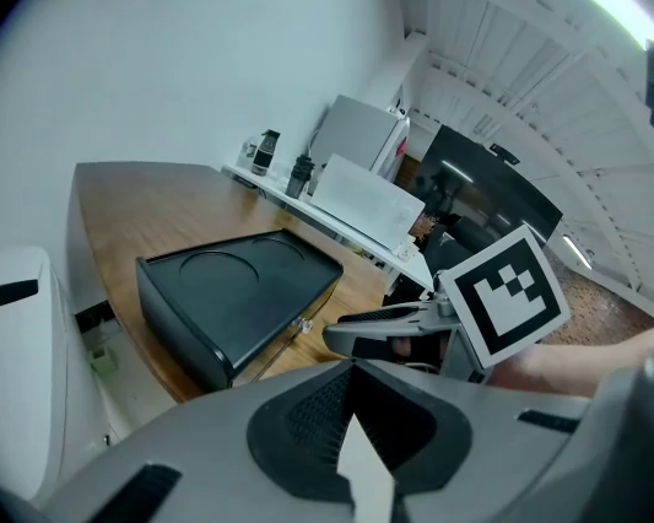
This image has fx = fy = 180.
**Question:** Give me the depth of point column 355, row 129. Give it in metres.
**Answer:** 1.122

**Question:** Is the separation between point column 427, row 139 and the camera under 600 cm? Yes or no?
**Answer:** yes

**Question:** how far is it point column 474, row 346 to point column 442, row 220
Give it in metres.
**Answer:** 1.372

